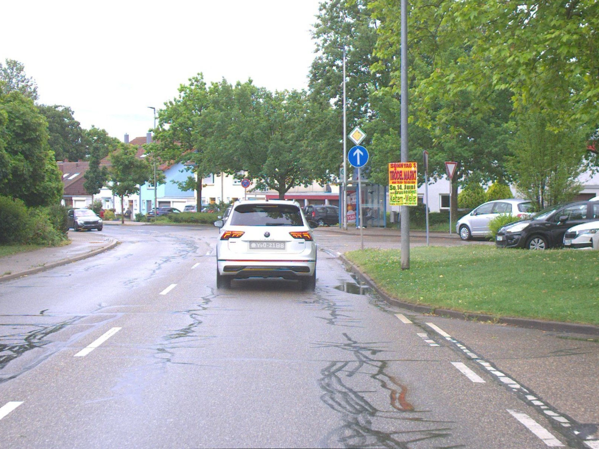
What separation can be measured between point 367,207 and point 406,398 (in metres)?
54.5

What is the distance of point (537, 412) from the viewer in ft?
32.6

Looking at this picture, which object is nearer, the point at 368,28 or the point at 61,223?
the point at 61,223

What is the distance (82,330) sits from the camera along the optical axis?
1584 cm

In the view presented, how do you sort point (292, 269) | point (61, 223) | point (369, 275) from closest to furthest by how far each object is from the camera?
point (292, 269) < point (369, 275) < point (61, 223)

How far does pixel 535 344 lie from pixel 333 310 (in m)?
4.61

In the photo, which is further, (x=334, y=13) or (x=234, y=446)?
(x=334, y=13)

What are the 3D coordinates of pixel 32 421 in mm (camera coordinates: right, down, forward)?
(-1933, 1419, 9285)

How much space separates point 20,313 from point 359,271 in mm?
11306

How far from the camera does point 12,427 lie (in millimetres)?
8987

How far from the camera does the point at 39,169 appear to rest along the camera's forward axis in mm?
40203

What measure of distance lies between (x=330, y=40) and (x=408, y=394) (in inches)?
2368

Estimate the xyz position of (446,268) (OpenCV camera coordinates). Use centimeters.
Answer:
(289, 85, 2530)

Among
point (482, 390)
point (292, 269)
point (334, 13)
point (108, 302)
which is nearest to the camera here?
point (482, 390)

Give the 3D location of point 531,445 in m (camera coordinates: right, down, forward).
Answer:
(1.53, 1.45, 8.49)

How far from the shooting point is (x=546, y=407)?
10353 millimetres

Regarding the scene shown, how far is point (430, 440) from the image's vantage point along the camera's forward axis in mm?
8729

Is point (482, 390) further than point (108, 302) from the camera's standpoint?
No

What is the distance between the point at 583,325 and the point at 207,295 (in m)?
7.83

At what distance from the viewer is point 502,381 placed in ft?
38.0

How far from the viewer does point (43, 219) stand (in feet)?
148

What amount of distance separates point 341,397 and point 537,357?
3807 mm

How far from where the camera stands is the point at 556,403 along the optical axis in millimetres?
10452
